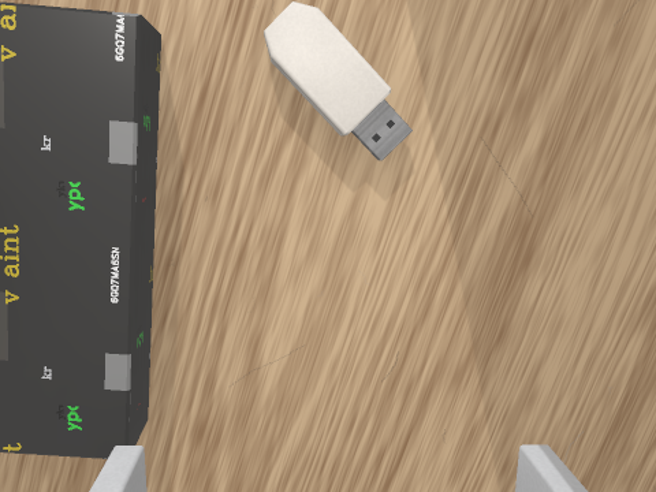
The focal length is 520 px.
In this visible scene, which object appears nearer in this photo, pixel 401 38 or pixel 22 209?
pixel 22 209

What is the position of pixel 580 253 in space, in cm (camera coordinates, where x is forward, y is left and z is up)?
(16.5, -7.6, -0.2)

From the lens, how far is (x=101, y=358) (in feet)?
0.44

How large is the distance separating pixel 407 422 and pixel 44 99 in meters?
0.14

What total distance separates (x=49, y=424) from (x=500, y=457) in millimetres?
138

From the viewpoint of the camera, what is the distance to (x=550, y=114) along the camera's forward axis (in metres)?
0.16

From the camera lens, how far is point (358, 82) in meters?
0.14

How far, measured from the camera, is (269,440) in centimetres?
16.7

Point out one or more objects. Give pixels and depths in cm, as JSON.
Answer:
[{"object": "plug", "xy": [334, 78], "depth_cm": 13.9}, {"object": "box", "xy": [19, 217], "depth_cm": 12.5}]

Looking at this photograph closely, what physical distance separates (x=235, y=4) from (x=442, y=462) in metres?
0.15

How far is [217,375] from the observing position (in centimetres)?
16.2

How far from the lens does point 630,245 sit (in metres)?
0.17

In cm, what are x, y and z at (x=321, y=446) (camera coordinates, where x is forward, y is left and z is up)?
(16.9, 0.2, -6.5)

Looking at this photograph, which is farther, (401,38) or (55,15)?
(401,38)

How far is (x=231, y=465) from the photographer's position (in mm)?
168

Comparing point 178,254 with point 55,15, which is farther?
point 178,254

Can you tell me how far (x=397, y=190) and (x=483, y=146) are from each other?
2.8cm

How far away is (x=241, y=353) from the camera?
0.16 m
